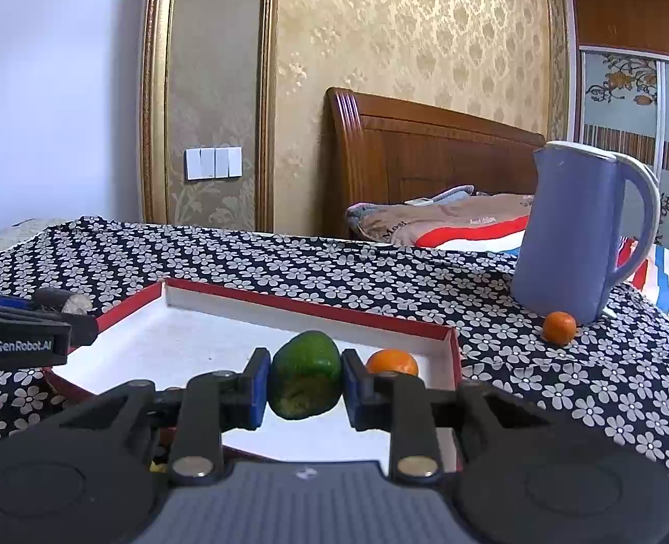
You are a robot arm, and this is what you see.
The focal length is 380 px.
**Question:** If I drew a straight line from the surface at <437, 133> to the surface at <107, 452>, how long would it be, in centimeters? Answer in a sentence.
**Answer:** Going straight from the surface at <437, 133> to the surface at <107, 452> covers 169.6 cm.

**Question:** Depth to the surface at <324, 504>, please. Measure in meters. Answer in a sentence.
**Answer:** Along the camera's viewing axis, the surface at <324, 504> is 0.050 m out.

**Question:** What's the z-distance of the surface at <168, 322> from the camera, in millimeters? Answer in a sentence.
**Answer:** The surface at <168, 322> has a depth from the camera of 383 mm.

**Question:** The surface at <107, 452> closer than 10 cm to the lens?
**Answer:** yep

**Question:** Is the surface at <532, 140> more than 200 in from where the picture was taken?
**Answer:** nope

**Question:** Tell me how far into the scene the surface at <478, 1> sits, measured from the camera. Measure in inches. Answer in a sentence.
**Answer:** From the lens, the surface at <478, 1> is about 62.6 in away.

